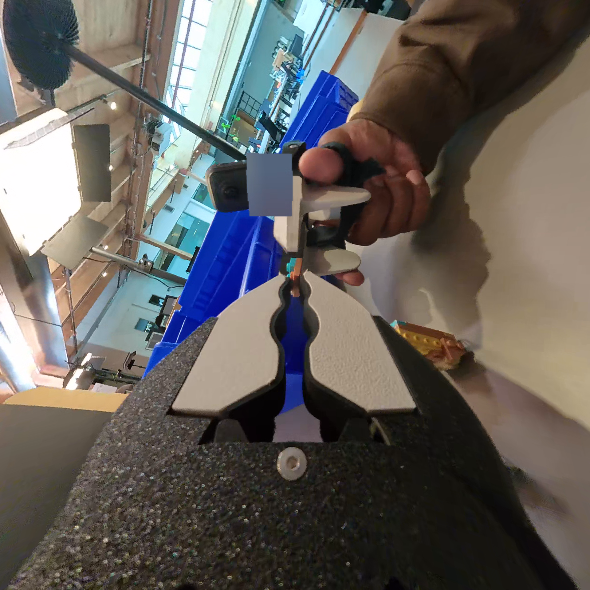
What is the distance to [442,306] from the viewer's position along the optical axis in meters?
0.195

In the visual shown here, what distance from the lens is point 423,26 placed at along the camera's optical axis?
7.39 inches

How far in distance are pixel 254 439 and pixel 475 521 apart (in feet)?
0.828

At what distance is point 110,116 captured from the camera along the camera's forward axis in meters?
4.486

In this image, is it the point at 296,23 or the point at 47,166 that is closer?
the point at 47,166

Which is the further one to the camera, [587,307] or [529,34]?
[529,34]

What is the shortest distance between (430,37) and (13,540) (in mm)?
724

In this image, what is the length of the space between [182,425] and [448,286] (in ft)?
0.676

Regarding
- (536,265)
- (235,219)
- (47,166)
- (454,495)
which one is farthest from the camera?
(47,166)

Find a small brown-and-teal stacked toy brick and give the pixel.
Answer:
(295,276)

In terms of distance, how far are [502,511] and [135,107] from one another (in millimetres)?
6975

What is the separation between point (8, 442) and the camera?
39.5 cm

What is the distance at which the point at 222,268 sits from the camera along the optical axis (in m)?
0.396

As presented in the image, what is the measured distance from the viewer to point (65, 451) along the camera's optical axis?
406 mm

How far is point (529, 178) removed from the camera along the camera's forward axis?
0.174m

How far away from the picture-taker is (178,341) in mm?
459

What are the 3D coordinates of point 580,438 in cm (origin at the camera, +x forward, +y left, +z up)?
(11.2, -12.9, -6.5)

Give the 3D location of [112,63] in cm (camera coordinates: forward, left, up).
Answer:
(368.7, 271.2, 344.9)
